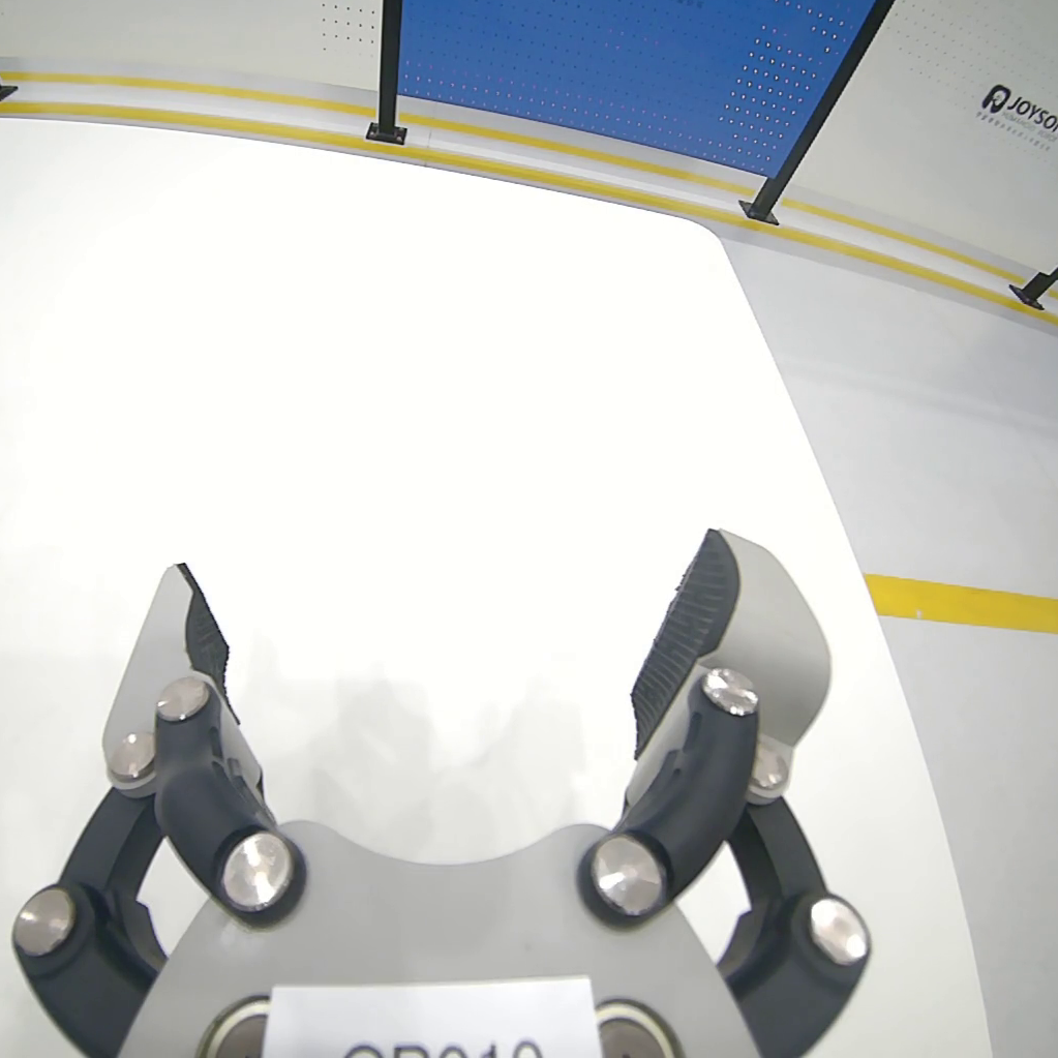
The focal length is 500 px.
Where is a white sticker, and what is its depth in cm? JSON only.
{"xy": [534, 1018], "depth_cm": 4.9}
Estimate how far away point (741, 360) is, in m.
0.325
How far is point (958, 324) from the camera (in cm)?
164.3
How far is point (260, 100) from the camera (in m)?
1.467
